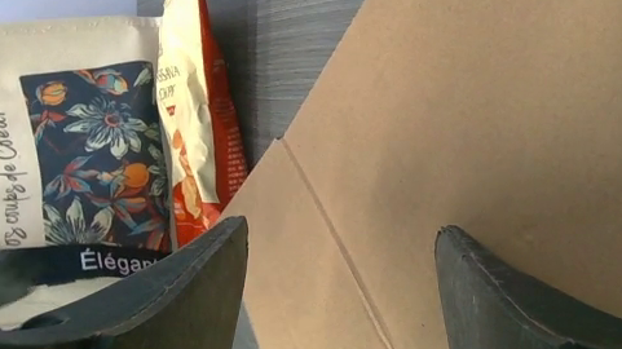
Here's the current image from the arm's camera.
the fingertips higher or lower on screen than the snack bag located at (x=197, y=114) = lower
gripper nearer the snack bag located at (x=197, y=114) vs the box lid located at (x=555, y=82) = box lid
